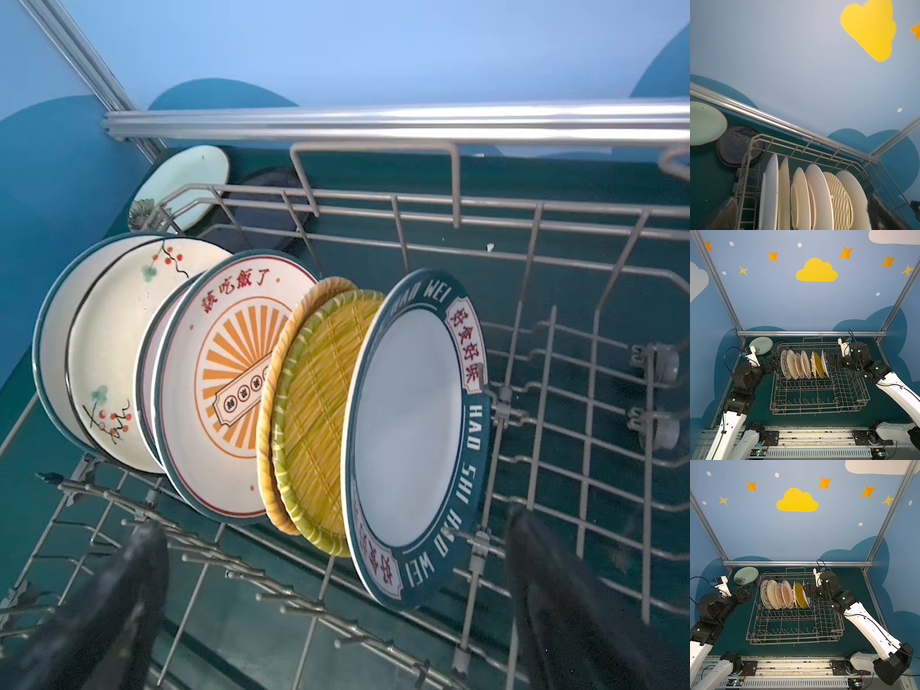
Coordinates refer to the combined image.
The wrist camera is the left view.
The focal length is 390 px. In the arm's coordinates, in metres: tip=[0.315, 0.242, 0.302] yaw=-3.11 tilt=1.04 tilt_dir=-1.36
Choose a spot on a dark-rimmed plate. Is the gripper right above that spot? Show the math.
Dark-rimmed plate: at (412, 430)
Where the gripper would land: (411, 554)
Offset right in the image ~ 0.011 m
Offset up in the image ~ 0.071 m
Image right, in the arm's axes = (cos(yaw), sin(yaw)) = (cos(-3.11), sin(-3.11)) = (-1.000, -0.032)
Image up, in the arm's axes = (-sin(yaw), cos(yaw)) = (0.032, -1.000)
Move = offset right * image right + offset up * image up = 0.011 * (-1.000, -0.032) + 0.071 * (0.032, -1.000) = (-0.009, -0.071) m
New position = tip + move = (0.315, 0.242) + (-0.009, -0.071) = (0.306, 0.171) m
Length of the move = sqrt((-0.009)**2 + (-0.071)**2) = 0.072 m
Lined up (within 0.02 m)? 0.072 >= 0.02, so no
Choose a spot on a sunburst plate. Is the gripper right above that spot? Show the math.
Sunburst plate: at (212, 411)
Where the gripper would land: (411, 554)
Offset right in the image ~ -0.131 m
Offset up in the image ~ 0.088 m
Image right, in the arm's axes = (cos(yaw), sin(yaw)) = (cos(-3.11), sin(-3.11)) = (-1.000, -0.032)
Image up, in the arm's axes = (-sin(yaw), cos(yaw)) = (0.032, -1.000)
Move = offset right * image right + offset up * image up = -0.131 * (-1.000, -0.032) + 0.088 * (0.032, -1.000) = (0.134, -0.084) m
New position = tip + move = (0.315, 0.242) + (0.134, -0.084) = (0.449, 0.158) m
Length of the move = sqrt(0.134**2 + (-0.084)**2) = 0.158 m
Lined up (within 0.02 m)? 0.158 >= 0.02, so no
